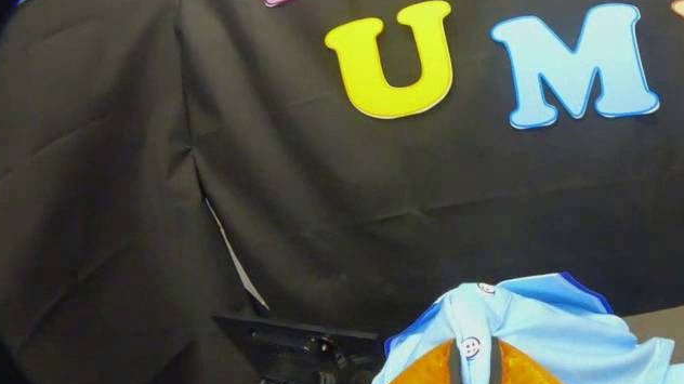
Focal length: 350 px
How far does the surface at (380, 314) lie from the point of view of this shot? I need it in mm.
about 1013 millimeters
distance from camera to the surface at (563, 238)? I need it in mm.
about 752 millimeters
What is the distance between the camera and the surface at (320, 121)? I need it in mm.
about 954 millimeters
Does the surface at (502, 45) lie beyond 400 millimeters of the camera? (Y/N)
Y
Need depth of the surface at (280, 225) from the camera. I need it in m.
about 1.047 meters
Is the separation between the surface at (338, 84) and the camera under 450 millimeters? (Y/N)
N
